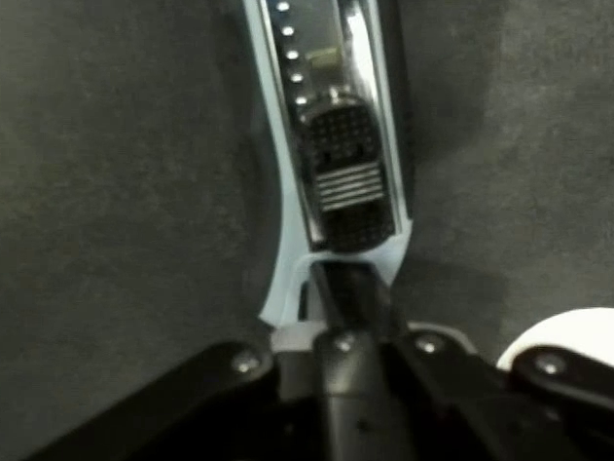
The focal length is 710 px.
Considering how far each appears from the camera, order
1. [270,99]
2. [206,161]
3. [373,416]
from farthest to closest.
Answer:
[206,161]
[270,99]
[373,416]

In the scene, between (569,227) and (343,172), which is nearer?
(343,172)

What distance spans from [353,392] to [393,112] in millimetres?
71

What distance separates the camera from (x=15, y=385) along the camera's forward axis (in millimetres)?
202

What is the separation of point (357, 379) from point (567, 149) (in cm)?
10.2

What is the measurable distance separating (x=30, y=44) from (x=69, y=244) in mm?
53

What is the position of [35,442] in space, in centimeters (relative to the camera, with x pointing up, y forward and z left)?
(-6.6, 21.2, 8.4)

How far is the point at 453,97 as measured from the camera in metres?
0.178

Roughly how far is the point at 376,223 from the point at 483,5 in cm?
5.6

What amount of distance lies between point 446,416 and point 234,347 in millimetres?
35

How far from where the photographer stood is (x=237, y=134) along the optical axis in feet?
0.579

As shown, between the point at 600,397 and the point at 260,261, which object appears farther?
the point at 260,261

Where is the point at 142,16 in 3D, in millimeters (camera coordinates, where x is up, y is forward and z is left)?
(49, 161, 38)

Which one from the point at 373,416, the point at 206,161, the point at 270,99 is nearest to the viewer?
the point at 373,416

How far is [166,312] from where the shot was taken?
0.196 metres

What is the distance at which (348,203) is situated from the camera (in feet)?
0.528

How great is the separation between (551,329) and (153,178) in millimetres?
116

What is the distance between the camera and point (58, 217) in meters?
0.180

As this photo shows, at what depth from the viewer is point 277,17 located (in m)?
0.146

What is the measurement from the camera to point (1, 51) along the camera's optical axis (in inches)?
6.33

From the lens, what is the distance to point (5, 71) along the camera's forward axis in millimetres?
163

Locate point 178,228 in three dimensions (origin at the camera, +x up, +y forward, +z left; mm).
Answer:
(1, 186, 34)
